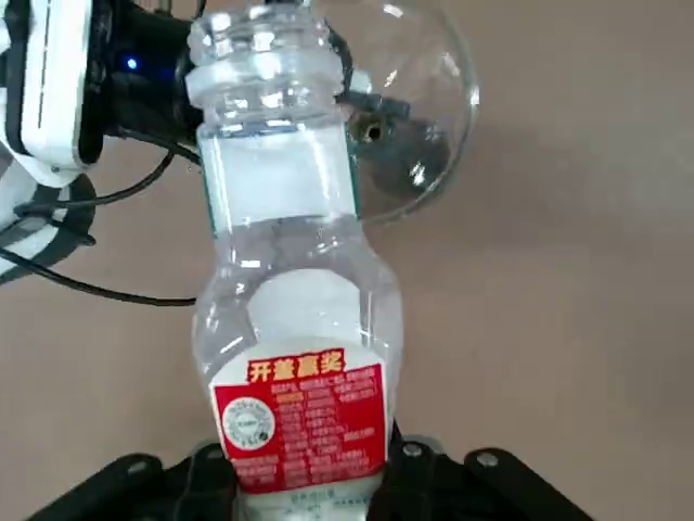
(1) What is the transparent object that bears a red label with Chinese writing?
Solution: It is a clear plastic bottle.
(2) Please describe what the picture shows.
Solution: The picture shows a clear plastic item with a red and white label between black gripper fingers, with a round transparent object and white and black equipment with cables behind it, against a plain brownish surface.
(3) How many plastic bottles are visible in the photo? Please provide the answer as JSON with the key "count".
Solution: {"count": 1}
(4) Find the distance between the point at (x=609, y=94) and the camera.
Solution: 19.0 inches
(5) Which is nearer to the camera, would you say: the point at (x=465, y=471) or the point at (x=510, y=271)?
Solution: the point at (x=465, y=471)
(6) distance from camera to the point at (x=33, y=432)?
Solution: 31.7 inches
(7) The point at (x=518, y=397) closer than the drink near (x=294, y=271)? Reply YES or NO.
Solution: NO
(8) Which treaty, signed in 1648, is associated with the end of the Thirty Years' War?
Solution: The Peace of Westphalia
